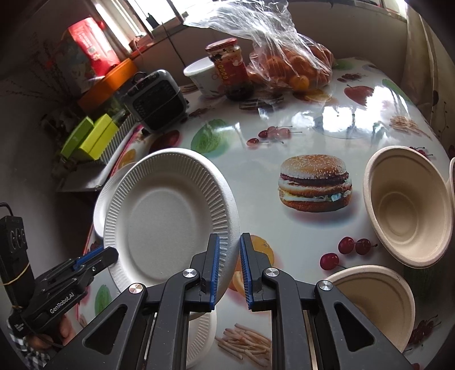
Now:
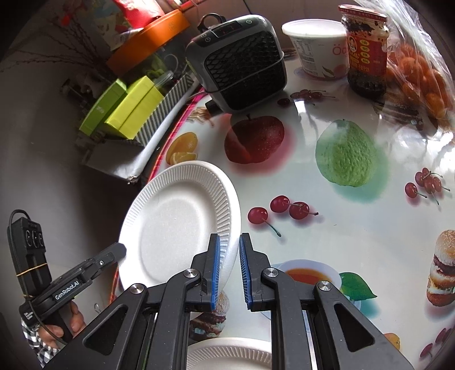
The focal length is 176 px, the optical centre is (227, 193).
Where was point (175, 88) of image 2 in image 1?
[126, 122]
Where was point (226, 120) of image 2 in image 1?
[152, 138]
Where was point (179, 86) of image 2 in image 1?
[129, 120]
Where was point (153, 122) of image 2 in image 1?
[111, 147]
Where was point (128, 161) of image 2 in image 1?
[95, 176]
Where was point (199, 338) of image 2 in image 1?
hidden
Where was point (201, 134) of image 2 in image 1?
[138, 149]
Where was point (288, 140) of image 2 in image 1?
[179, 140]
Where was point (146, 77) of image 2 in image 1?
[106, 114]
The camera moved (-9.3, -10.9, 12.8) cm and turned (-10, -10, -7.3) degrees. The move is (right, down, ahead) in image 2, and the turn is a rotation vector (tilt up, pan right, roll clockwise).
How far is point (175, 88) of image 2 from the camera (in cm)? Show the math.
In image 1: (126, 122)
Lens distortion: too large to triangulate
Estimated depth ≈ 35.8 cm
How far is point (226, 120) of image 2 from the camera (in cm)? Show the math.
In image 1: (152, 138)
Lens distortion: too large to triangulate
Estimated depth ≈ 25.4 cm
